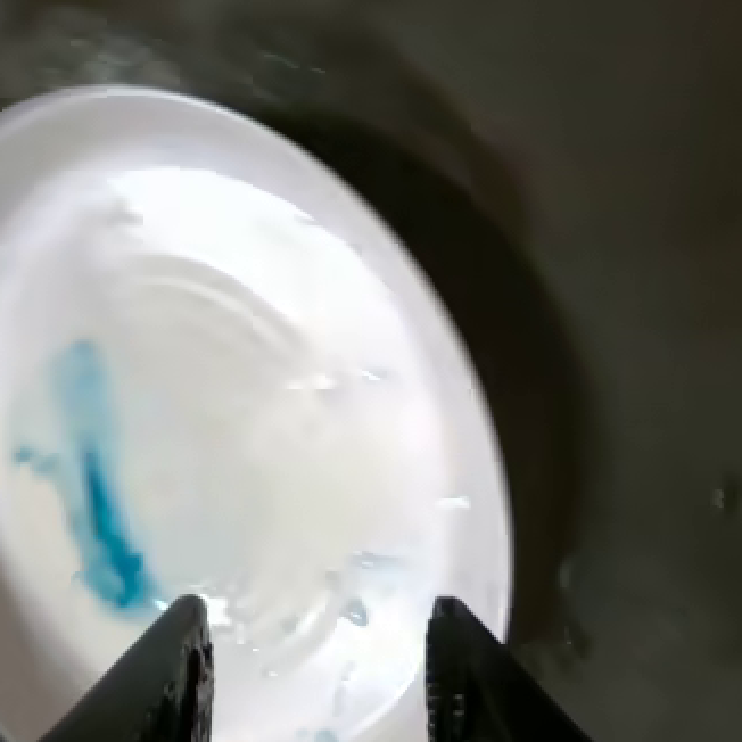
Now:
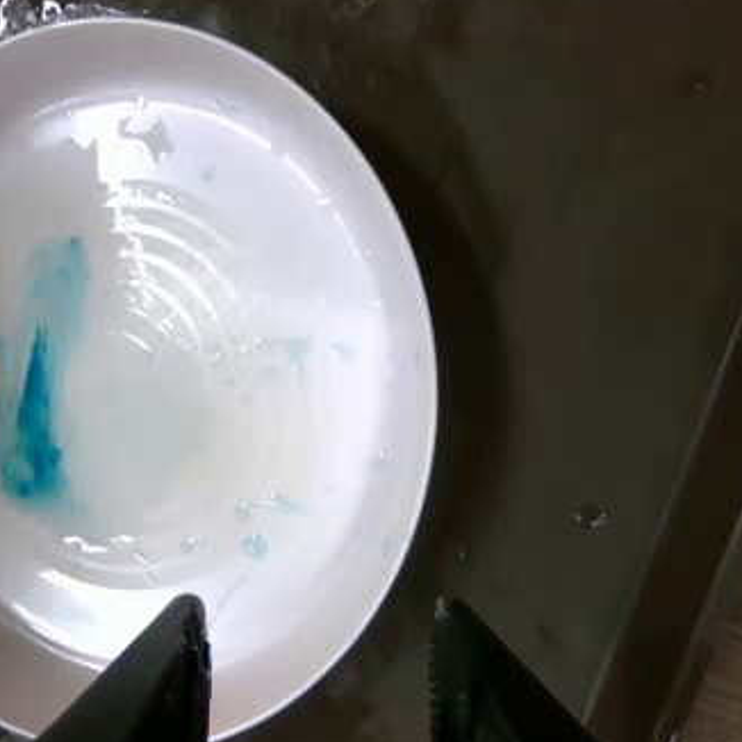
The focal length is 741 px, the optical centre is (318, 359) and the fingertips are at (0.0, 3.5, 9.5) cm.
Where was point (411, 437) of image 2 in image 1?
[478, 459]
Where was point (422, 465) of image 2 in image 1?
[496, 486]
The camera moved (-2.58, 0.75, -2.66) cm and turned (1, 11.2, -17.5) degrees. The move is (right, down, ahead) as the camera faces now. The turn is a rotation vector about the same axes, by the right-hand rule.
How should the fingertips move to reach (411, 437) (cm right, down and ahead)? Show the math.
Same point in image 1: (478, 459)
Lens distortion: small
Corrected for the turn = (478, 459) rotated by (-1, -11.2, 17.5) degrees = (295, 491)
Disparity in x = 295 - 411 = -116 px
Pixels from centre = 295 - 318 = -23 px
Depth = (focal length × move right - pixels from centre × move ahead) / disparity = (741 × (-2.58) - (-23) × (-2.66)) / (-116) = (-1911.78 - 61.18) / (-116) = -1972.96 / (-116) = 17.0 cm
Right of the camera = (x - centre x) × depth / focal length = (411 - 318) × 17.0 / 741 = 2.1 cm
Down from the camera = (y - centre y) × depth / focal length = (437 - 359) × 17.0 / 741 = 1.8 cm
Offset = (right, down, depth) - fingertips = (2.1, 1.8, 17.0) - (0.0, 3.5, 9.5) = (2.1, -1.7, 7.5) cm
Between the fingers? no
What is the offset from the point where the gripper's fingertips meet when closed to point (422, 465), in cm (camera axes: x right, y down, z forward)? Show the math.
Same point in image 1: (496, 486)
Lens distortion: small
Corrected for the turn = (496, 486) rotated by (-1, -11.2, 17.5) degrees = (303, 521)
Disparity in x = 303 - 422 = -119 px
Pixels from centre = 303 - 318 = -15 px
Depth = (focal length × move right - pixels from centre × move ahead) / disparity = (741 × (-2.58) - (-15) × (-2.66)) / (-119) = (-1911.78 - 39.9) / (-119) = -1951.68 / (-119) = 16.4 cm
Right of the camera = (x - centre x) × depth / focal length = (422 - 318) × 16.4 / 741 = 2.3 cm
Down from the camera = (y - centre y) × depth / focal length = (465 - 359) × 16.4 / 741 = 2.3 cm
Offset = (right, down, depth) - fingertips = (2.3, 2.3, 16.4) - (0.0, 3.5, 9.5) = (2.3, -1.2, 6.9) cm
Between the fingers? no
